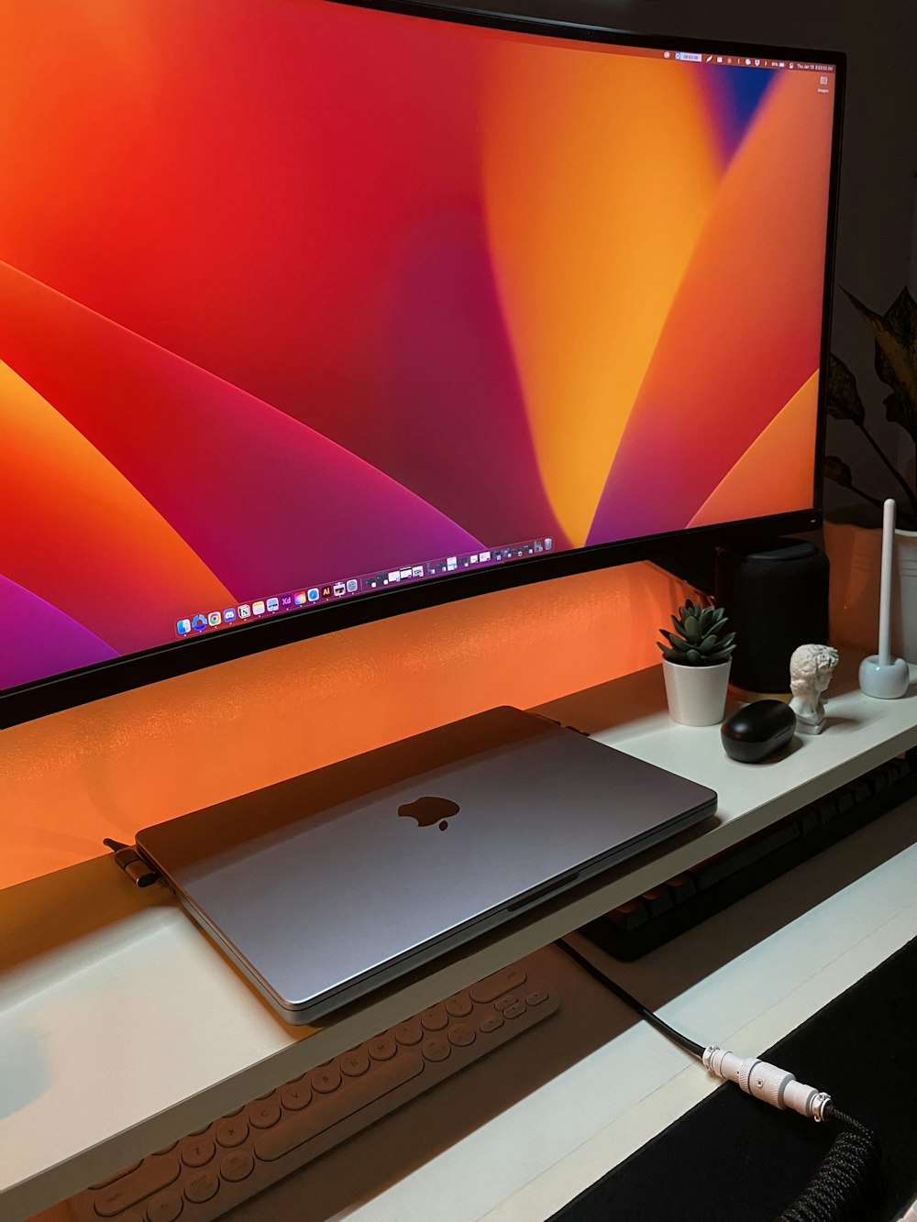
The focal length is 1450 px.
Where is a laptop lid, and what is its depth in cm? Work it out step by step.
Pixel: (411, 850)
Edge pixels: (191, 908), (710, 791)
Apparent size = sqrt((710 - 191)^2 + (908 - 791)^2) = 532 px
Actual size: about 30.8 cm
Depth = focal length * actual size / apparent size = 1450 * 30.8 / 532 = 83.9 cm
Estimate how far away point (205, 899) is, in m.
0.801
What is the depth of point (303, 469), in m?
0.856
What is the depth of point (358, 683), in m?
1.028
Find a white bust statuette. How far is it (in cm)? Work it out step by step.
Pixel: (811, 685)
Edge pixels: (805, 733), (814, 645)
Apparent size = sqrt((814 - 805)^2 + (733 - 645)^2) = 88 px
Actual size: about 6.1 cm
Depth = focal length * actual size / apparent size = 1450 * 6.1 / 88 = 100.5 cm
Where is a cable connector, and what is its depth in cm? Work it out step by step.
Pixel: (767, 1083)
Edge pixels: (703, 1053), (824, 1108)
Apparent size = sqrt((824 - 703)^2 + (1108 - 1053)^2) = 133 px
Actual size: about 7.3 cm
Depth = focal length * actual size / apparent size = 1450 * 7.3 / 133 = 79.6 cm
